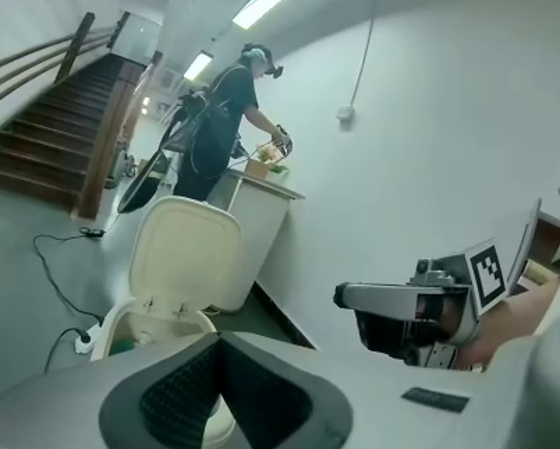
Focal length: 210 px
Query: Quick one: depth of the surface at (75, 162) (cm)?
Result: I'd say 148.9 cm.
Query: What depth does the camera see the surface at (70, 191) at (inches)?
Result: 48.8 in from the camera.
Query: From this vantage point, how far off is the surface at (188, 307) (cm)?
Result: Close to 40.0 cm.
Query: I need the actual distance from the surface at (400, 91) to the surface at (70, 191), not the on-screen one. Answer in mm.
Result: roughly 2543 mm
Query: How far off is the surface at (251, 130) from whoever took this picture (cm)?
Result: About 224.5 cm from the camera.
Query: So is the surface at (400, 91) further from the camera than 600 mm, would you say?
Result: Yes.
